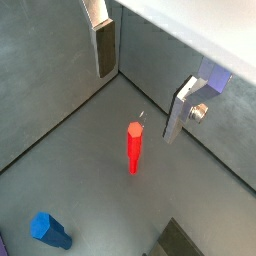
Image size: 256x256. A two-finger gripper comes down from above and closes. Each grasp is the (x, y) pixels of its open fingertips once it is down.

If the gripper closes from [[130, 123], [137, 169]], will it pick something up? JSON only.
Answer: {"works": true}

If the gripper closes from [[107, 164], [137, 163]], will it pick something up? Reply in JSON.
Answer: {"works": false, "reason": "slips"}

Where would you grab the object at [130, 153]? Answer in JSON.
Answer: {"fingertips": [[121, 143], [147, 146]]}

